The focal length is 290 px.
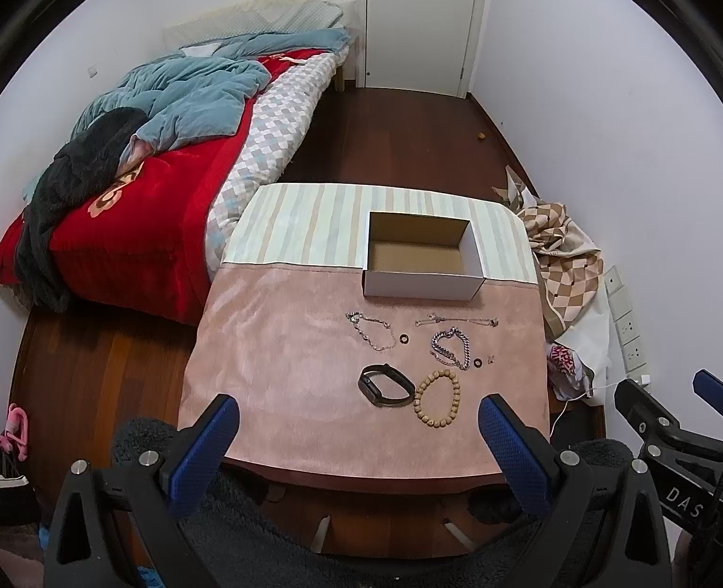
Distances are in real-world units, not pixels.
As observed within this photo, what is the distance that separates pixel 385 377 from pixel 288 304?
18.3 cm

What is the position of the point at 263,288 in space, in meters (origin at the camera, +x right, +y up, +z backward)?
(-0.158, 0.010, -0.453)

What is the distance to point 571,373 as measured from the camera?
653 millimetres

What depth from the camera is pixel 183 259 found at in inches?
20.05

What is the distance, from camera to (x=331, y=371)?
389 millimetres

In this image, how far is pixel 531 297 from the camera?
459 millimetres

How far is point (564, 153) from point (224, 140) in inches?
50.06

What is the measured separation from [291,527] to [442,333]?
66.8 cm

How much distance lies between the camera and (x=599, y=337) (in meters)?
0.68

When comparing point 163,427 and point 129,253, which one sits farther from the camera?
point 129,253

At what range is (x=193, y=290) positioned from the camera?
556 mm

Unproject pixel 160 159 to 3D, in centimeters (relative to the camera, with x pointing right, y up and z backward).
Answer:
(-54.6, 38.0, -59.6)

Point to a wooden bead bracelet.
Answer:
[437, 397]

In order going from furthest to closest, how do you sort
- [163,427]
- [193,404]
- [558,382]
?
[558,382] > [193,404] > [163,427]

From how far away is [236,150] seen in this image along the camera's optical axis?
2.004ft

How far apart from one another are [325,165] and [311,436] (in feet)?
4.24

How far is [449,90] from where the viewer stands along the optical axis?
192.2 cm

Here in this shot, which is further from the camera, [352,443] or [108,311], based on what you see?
[108,311]
